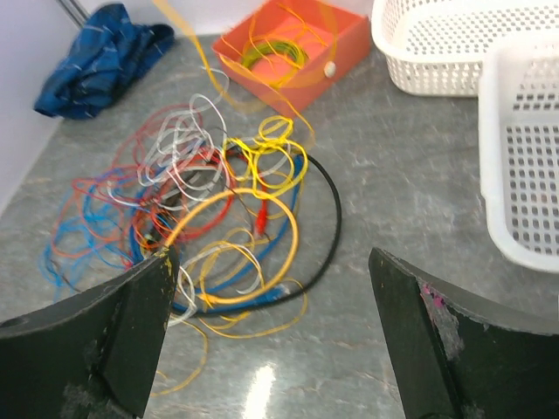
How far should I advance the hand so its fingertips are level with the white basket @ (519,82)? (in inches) 11.1
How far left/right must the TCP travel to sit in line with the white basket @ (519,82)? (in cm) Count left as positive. -28.2
